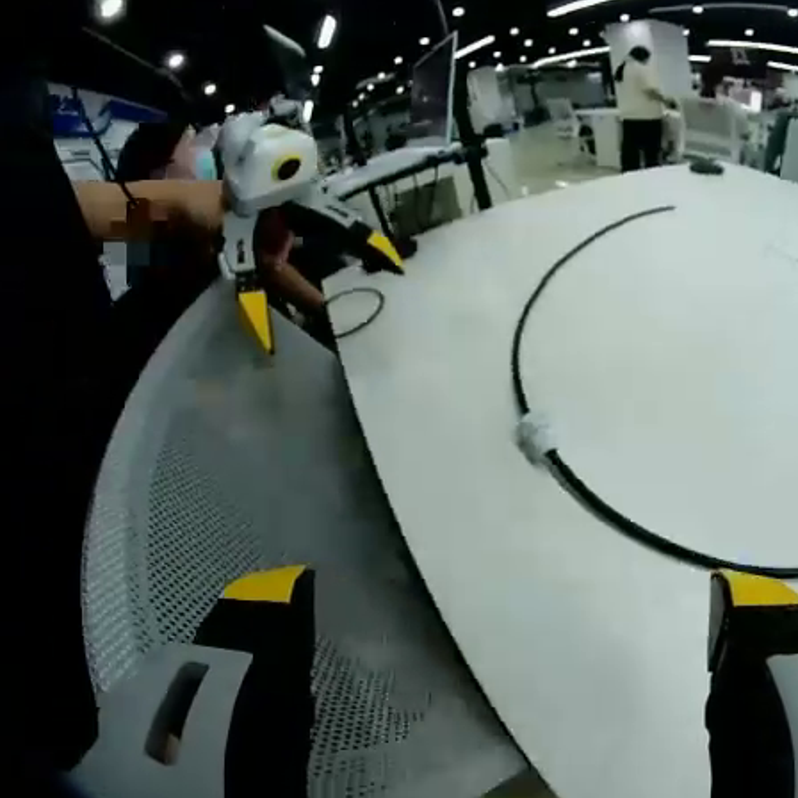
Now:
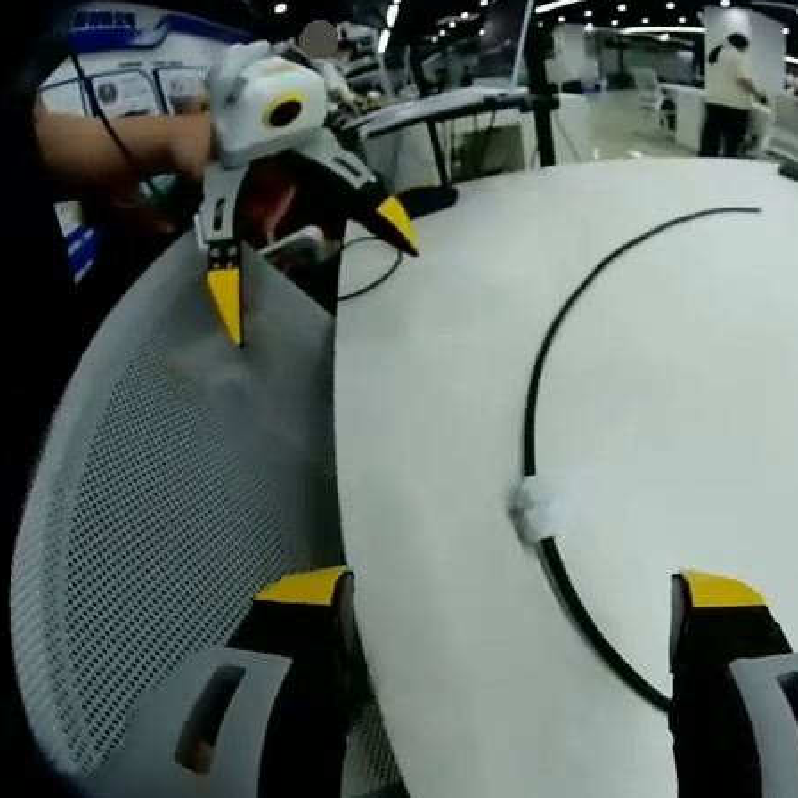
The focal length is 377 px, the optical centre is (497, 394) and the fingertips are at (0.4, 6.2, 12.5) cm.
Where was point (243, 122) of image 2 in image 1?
[252, 177]
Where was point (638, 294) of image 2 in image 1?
[582, 296]
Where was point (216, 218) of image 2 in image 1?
[239, 254]
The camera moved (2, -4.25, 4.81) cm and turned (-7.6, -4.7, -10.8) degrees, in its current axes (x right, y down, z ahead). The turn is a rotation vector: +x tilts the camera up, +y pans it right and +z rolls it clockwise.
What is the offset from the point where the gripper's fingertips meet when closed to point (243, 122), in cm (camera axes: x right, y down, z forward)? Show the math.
Match in image 1: (252, 177)
Lens distortion: too large to triangulate
Depth by eye: about 13.8 cm
Right of the camera: about -14.9 cm
Down from the camera: about -16.0 cm
From the fingertips = (right, down, depth) - fingertips = (-14.9, -16.0, 13.8) - (0.4, 6.2, 12.5) = (-15.3, -22.2, 1.3) cm
Between the fingers? no
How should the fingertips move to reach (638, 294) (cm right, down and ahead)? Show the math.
Match in image 1: (582, 296)
Lens distortion: too large to triangulate
Depth by eye: about 30.5 cm
Right of the camera: about 12.3 cm
Down from the camera: about -8.7 cm
From the fingertips = (right, down, depth) - fingertips = (12.3, -8.7, 30.5) - (0.4, 6.2, 12.5) = (11.9, -14.9, 18.0) cm
Between the fingers? no
